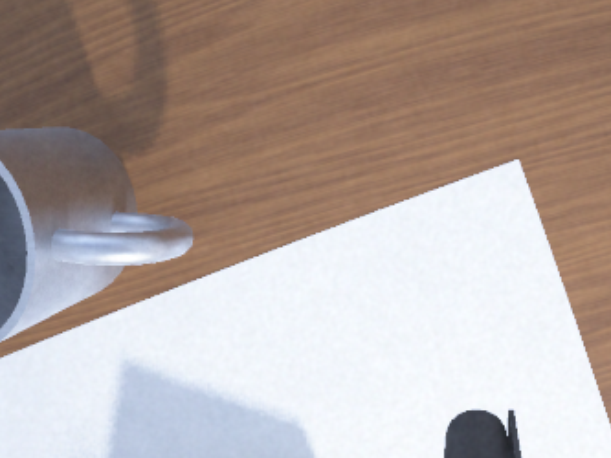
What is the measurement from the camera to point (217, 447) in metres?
0.30

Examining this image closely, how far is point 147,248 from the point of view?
230 mm

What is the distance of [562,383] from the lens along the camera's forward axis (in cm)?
27.0

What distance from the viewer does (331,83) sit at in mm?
272

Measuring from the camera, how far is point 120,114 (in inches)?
11.42

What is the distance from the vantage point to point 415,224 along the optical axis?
0.27 metres

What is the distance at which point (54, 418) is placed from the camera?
315 mm

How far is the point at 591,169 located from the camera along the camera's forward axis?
0.845 ft

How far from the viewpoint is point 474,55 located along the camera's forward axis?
261 millimetres
